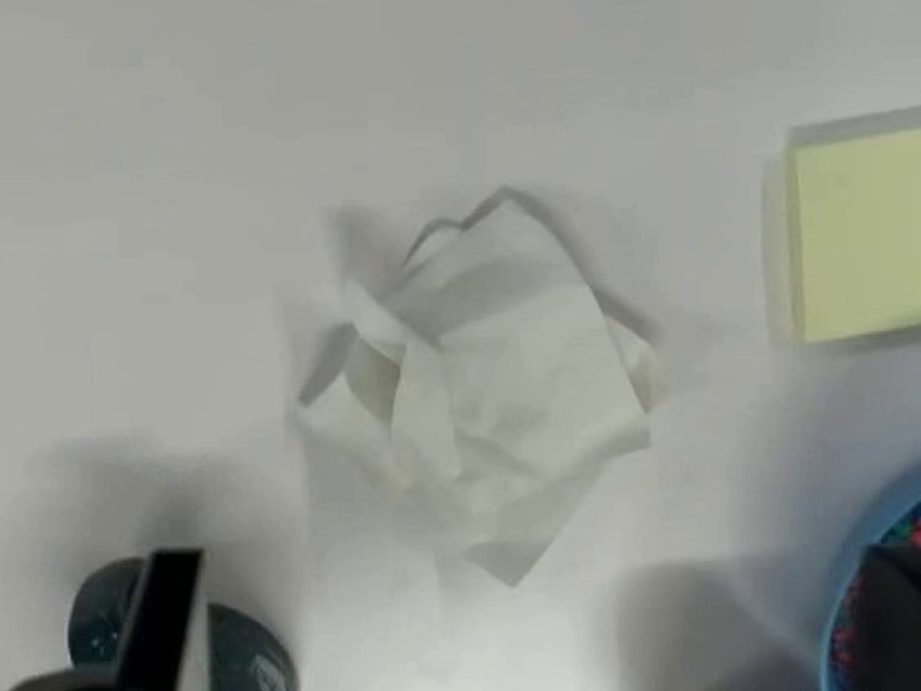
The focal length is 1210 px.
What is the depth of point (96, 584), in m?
0.509
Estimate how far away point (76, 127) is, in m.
0.488
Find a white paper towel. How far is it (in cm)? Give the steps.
Pixel: (488, 396)
Edge pixels: (382, 486), (580, 276)
Size in pixels = √((580 - 382)² + (486 - 276)²) = 289 px
Actual size ≈ 12.2 cm
Distance from the camera = focal length · actual size / size in pixels = 1210 · 12.2 / 289 = 51.1 cm
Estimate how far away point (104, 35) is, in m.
0.476
